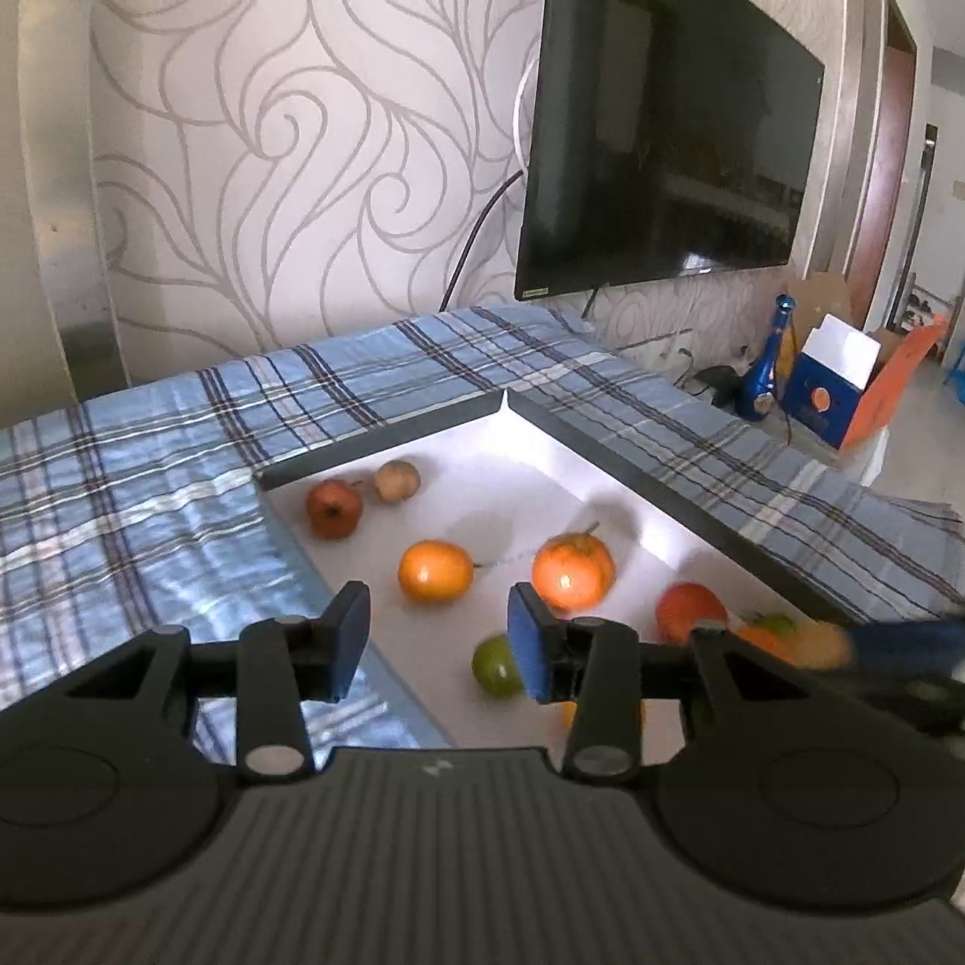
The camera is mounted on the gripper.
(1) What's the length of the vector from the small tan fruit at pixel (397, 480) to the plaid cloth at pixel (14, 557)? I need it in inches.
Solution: 9.6 inches
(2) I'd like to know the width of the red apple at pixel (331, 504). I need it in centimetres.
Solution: 3.0 centimetres
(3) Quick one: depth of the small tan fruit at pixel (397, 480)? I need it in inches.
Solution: 12.2 inches
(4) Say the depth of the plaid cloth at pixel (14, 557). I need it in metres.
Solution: 0.259 metres
